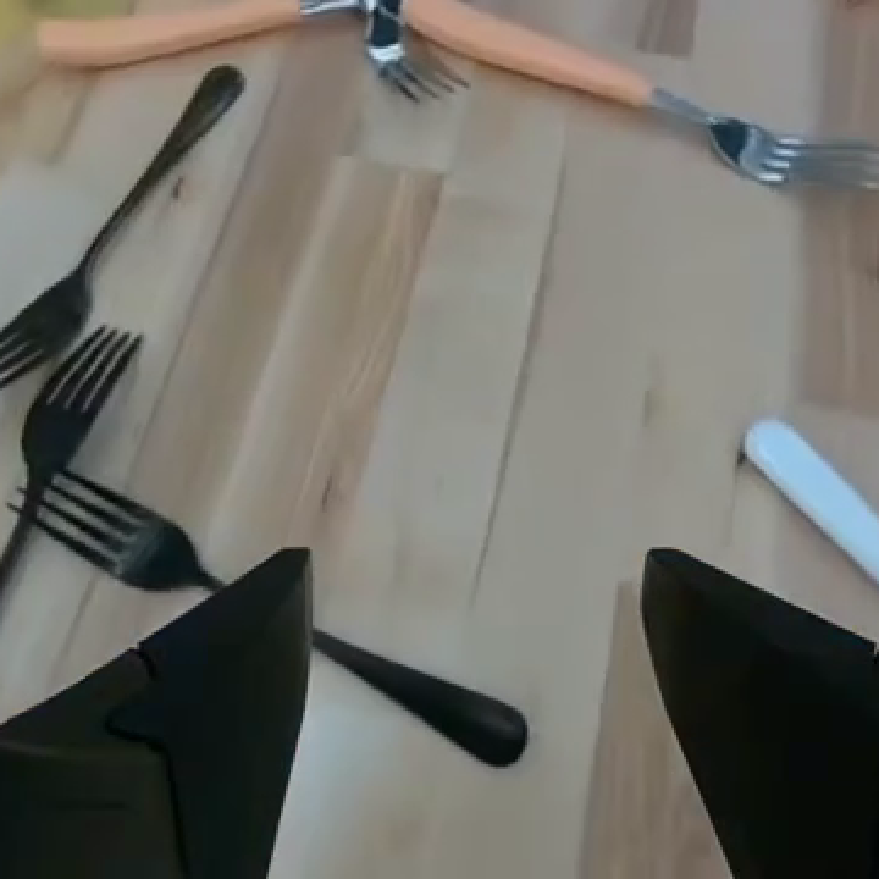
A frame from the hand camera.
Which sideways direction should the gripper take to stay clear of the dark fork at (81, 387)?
right
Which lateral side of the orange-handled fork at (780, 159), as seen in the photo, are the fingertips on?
left
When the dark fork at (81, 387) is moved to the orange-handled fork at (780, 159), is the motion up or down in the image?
up
